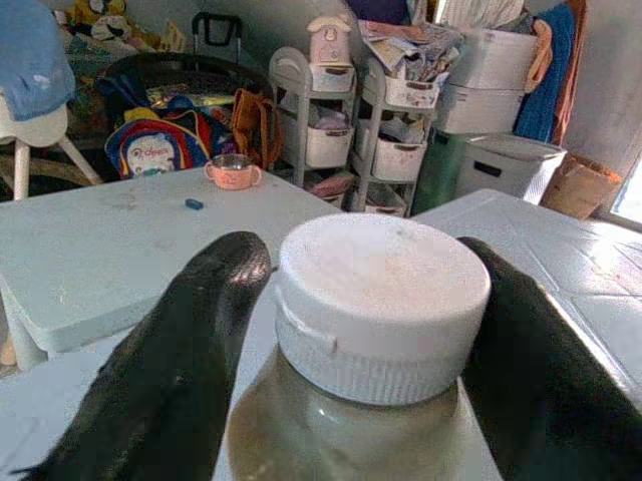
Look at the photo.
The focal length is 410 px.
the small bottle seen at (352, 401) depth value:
6.8cm
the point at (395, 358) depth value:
6.3cm
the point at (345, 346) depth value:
6.4cm
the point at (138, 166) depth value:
118.1cm
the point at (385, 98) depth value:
135.5cm
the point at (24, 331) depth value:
58.6cm
